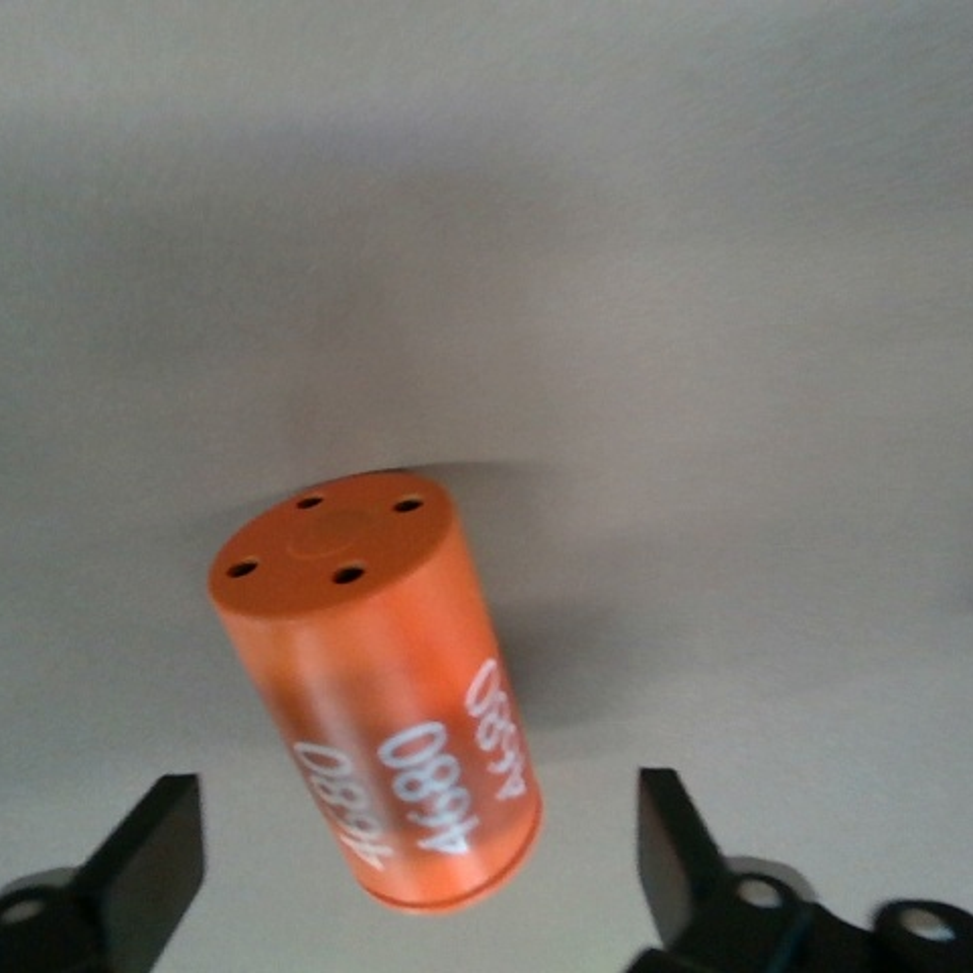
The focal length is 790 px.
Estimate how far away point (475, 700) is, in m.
0.142
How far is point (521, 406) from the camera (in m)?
0.150
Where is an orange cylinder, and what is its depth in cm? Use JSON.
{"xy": [347, 588], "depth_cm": 12.6}
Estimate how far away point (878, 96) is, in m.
0.126
